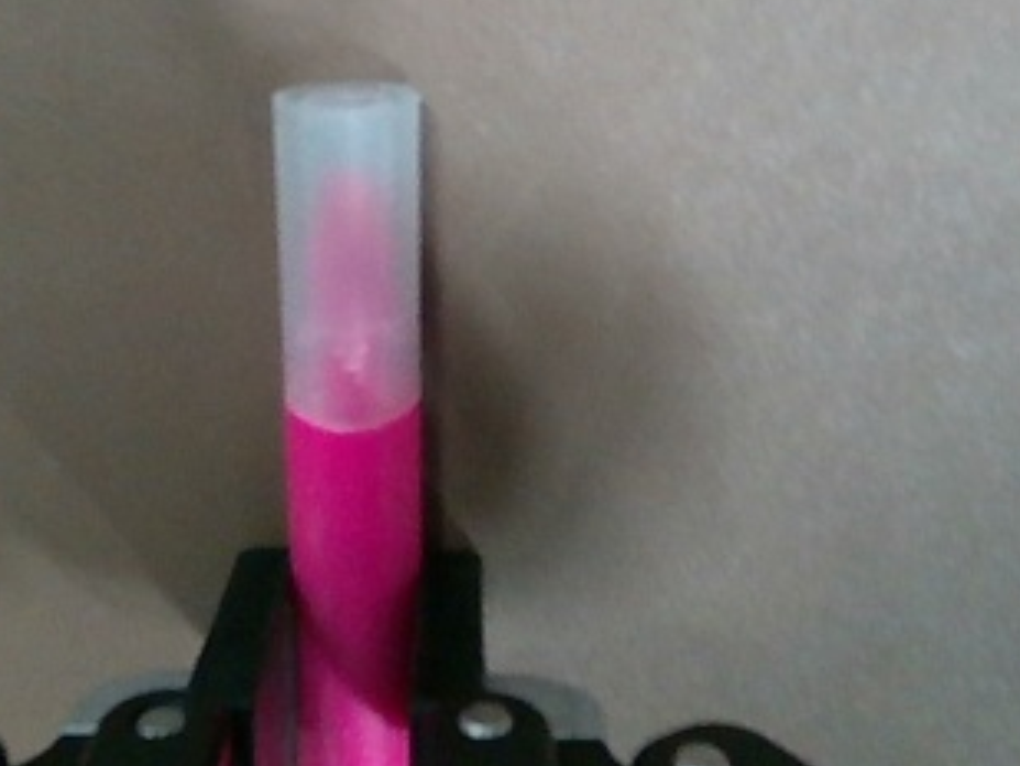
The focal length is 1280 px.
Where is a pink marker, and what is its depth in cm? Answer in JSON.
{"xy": [344, 137], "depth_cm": 13.1}
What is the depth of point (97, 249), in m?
0.147
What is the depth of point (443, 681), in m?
0.129
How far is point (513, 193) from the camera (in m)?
0.142
